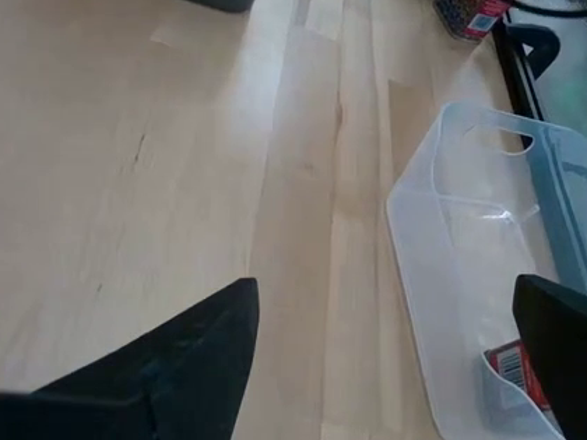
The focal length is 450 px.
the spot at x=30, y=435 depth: 44 mm
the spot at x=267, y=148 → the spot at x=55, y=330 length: 162 mm
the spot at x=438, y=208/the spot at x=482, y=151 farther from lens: The spot at x=482, y=151
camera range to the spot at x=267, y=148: 308 mm
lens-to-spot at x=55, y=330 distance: 210 mm
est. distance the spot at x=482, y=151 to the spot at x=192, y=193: 257 mm
